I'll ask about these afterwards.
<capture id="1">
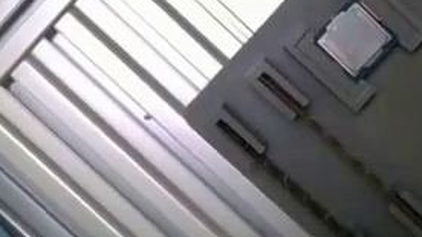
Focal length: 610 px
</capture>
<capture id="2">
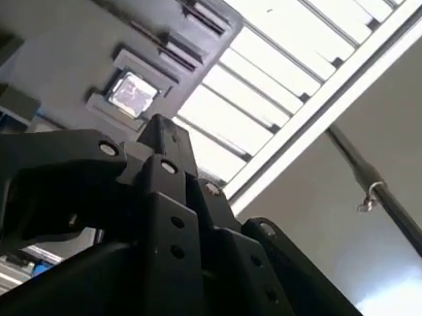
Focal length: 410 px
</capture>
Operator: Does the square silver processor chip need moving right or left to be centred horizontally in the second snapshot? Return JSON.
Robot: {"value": "right"}
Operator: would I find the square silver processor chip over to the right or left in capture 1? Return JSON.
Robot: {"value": "right"}
